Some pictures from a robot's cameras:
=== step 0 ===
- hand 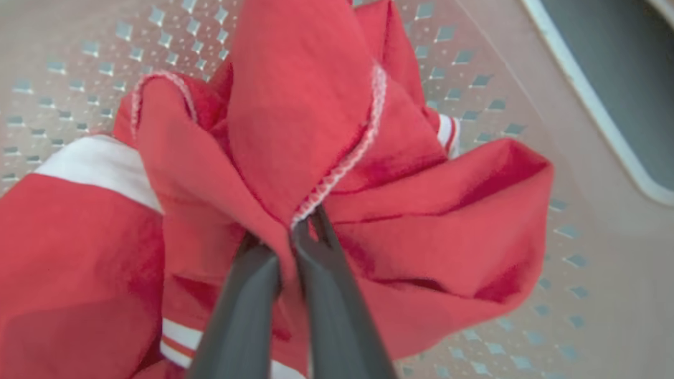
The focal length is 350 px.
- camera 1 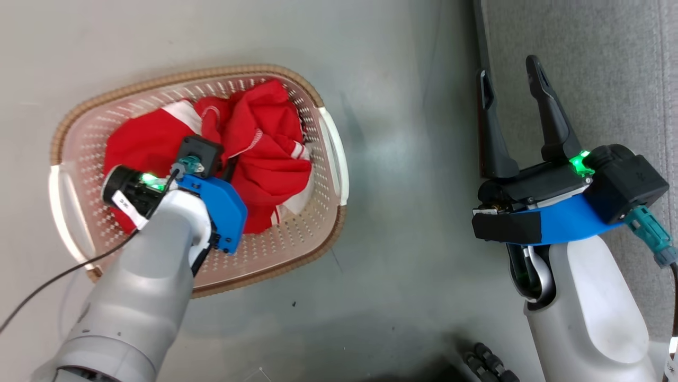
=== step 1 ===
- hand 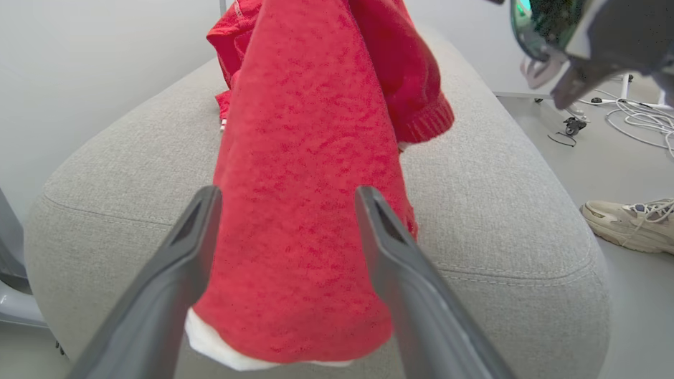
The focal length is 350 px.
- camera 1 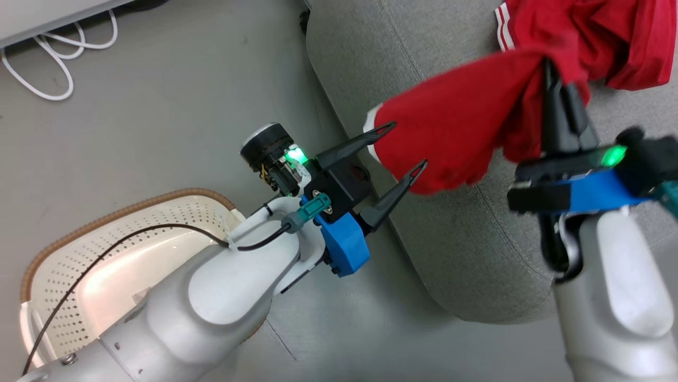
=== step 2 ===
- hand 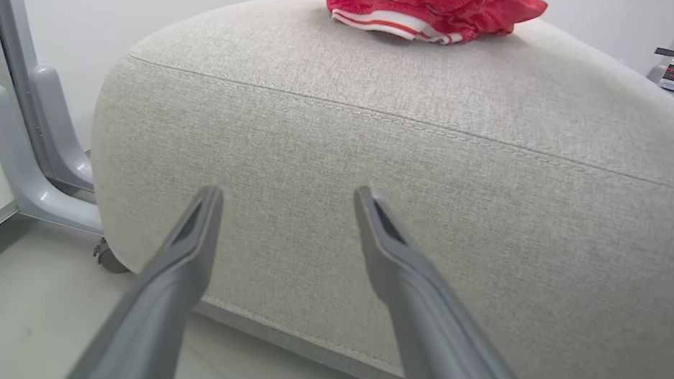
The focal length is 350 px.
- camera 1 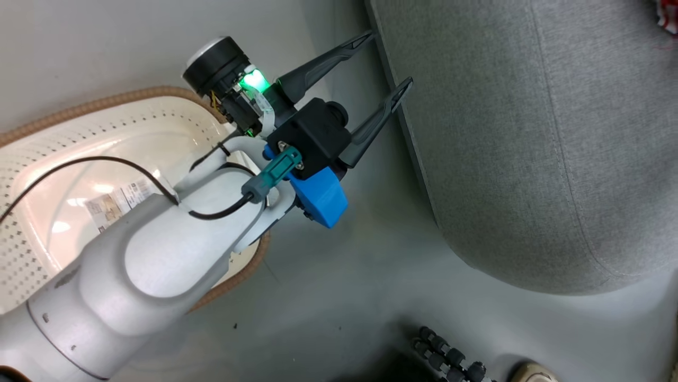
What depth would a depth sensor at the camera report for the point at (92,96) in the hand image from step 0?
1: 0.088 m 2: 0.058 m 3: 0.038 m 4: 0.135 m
4

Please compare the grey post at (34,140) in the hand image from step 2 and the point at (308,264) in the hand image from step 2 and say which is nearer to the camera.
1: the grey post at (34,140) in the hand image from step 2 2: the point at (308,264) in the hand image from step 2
2

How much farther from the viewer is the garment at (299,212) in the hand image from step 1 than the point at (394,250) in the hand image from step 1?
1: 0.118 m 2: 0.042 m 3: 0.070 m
3

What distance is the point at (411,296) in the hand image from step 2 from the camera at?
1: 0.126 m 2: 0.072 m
2

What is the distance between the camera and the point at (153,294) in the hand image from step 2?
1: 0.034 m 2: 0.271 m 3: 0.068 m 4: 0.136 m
3

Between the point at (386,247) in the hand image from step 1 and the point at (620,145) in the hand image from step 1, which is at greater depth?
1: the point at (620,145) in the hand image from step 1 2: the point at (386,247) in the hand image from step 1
1

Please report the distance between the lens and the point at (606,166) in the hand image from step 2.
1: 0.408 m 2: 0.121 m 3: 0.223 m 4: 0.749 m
3

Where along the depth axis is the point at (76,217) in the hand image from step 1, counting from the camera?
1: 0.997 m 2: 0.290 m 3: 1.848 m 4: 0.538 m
2

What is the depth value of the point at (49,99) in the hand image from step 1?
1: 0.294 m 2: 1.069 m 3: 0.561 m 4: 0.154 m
3

